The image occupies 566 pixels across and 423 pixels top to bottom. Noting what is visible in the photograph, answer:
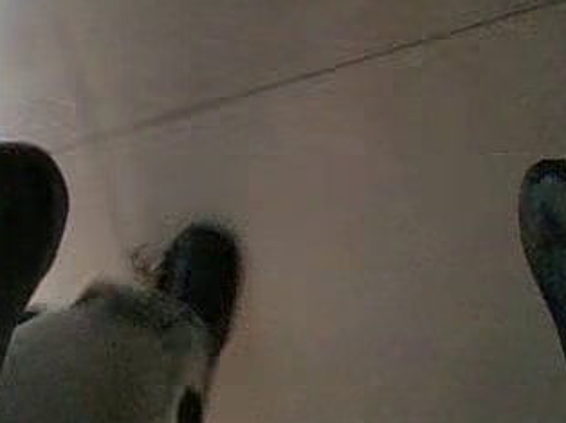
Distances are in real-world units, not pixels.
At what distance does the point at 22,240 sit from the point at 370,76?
572 millimetres

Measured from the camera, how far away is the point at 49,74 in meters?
0.648

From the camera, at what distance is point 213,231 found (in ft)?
2.149

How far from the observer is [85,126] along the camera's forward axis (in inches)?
25.65

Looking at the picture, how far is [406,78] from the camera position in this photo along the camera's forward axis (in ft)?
2.086

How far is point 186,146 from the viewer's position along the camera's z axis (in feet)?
2.126

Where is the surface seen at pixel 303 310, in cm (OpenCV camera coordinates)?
(1.7, 8.5, 65.6)

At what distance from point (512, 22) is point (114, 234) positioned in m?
0.402

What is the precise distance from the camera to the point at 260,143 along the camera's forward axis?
2.114ft

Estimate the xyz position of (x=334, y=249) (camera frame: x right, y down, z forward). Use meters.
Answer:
(0.044, 0.031, 0.650)

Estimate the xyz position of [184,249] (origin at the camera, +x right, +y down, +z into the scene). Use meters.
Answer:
(-0.087, 0.032, 0.647)

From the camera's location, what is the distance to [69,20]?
641mm

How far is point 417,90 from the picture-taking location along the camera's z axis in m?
0.637

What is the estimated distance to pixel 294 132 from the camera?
0.642 metres
